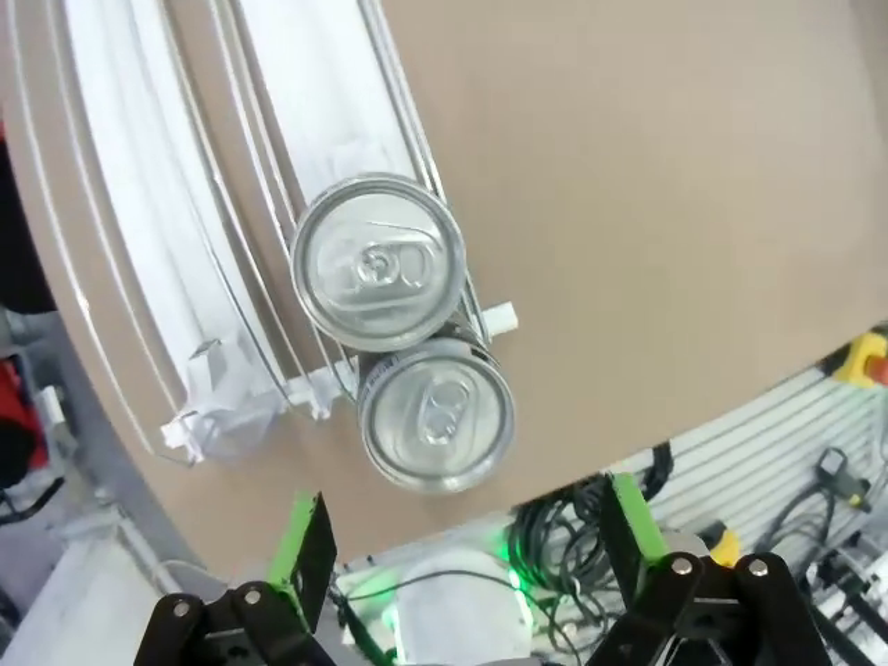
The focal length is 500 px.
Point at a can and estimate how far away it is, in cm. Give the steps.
Pixel: (378, 255)
Edges: (378, 174), (378, 351)
Size in pixels = 351 − 174 = 177 px
True size ≈ 5.6 cm
Depth = focal length × true size / size in pixels = 500 × 5.6 / 177 = 15.8 cm
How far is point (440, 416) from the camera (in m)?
0.170
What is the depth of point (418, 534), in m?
0.361
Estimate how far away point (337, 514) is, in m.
0.344
